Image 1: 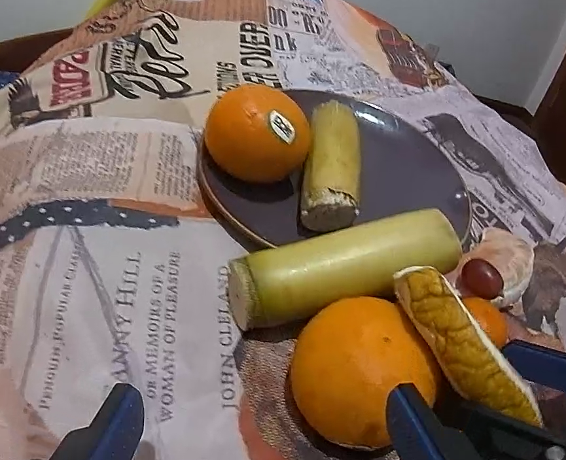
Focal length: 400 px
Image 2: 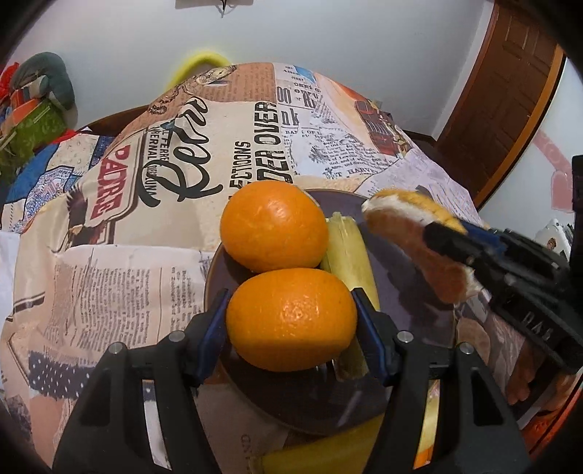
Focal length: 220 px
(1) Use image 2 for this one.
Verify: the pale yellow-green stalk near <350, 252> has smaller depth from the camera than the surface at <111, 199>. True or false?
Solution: true
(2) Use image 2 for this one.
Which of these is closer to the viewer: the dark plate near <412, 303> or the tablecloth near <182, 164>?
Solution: Between the dark plate near <412, 303> and the tablecloth near <182, 164>, the one closer to the camera is the dark plate.
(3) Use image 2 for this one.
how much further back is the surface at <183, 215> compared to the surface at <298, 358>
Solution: The depth of the surface at <183, 215> exceeds that of the surface at <298, 358> by 0.098 m.
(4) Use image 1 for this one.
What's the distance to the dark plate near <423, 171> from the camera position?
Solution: Relative to the camera, the dark plate near <423, 171> sits at a depth of 0.301 m.
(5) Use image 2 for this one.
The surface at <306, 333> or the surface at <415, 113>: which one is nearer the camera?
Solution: Between the surface at <306, 333> and the surface at <415, 113>, the one that comes first in depth is the surface at <306, 333>.
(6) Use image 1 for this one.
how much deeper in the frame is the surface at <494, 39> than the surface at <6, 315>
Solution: The camera's distance to the surface at <494, 39> is greater than its distance to the surface at <6, 315> by 1.570 m.
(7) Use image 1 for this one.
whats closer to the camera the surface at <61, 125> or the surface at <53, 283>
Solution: Of the surface at <61, 125> and the surface at <53, 283>, the lower depth value goes to the surface at <53, 283>.
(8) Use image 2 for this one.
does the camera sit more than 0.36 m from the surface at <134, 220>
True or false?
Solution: false
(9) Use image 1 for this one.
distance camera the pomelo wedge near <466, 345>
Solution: From where the picture was taken, the pomelo wedge near <466, 345> is about 0.126 m away.
